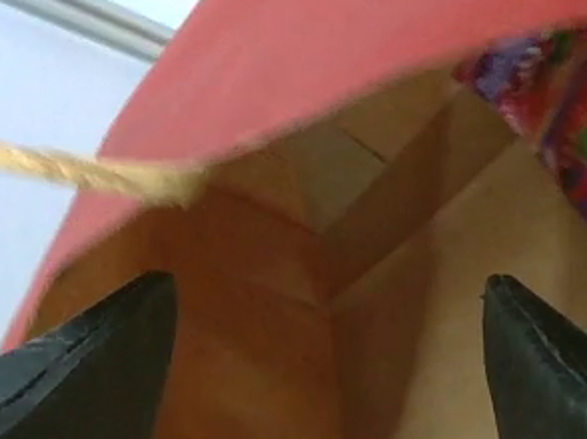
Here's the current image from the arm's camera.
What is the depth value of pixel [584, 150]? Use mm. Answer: 279 mm
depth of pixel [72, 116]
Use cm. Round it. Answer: 71 cm
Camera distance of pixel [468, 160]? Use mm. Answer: 377 mm
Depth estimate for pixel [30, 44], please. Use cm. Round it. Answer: 70 cm
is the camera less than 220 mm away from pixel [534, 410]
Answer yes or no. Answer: yes
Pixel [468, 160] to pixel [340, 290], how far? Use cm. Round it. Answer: 11 cm
